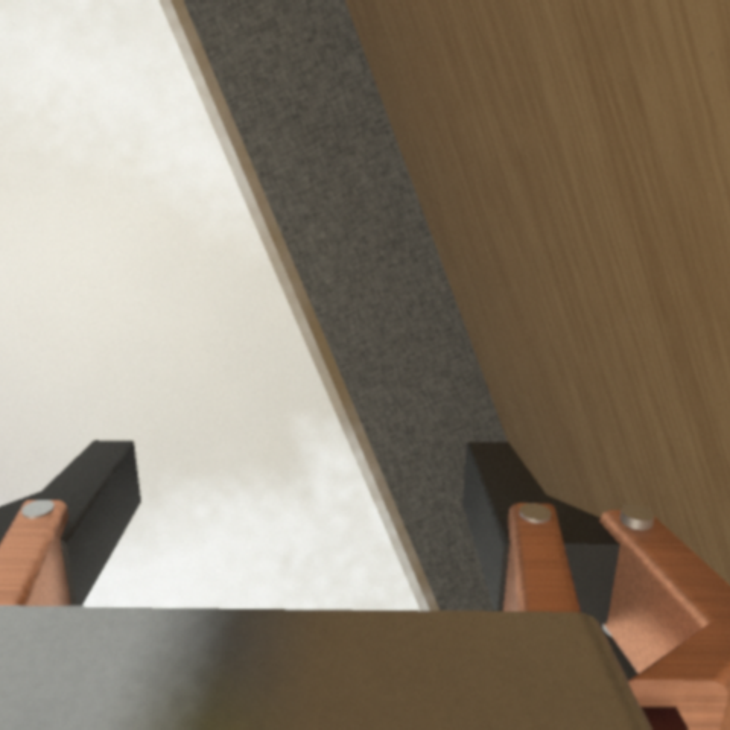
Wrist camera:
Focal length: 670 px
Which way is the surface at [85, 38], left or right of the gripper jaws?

Going by the photo, left.

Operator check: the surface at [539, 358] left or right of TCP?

Right, I think.

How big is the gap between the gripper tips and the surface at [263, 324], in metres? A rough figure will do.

0.03 metres in a straight line.

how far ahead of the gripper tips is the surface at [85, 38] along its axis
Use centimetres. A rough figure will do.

3 centimetres more.

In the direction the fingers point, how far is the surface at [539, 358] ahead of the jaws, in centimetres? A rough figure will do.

It's 38 centimetres.

